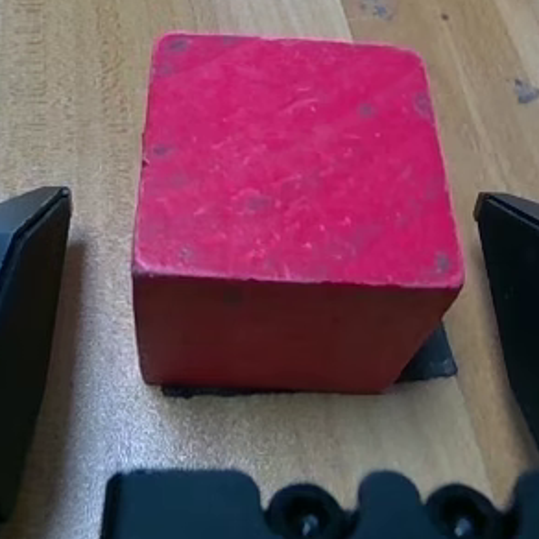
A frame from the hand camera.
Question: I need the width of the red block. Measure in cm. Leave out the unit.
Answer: 3.9

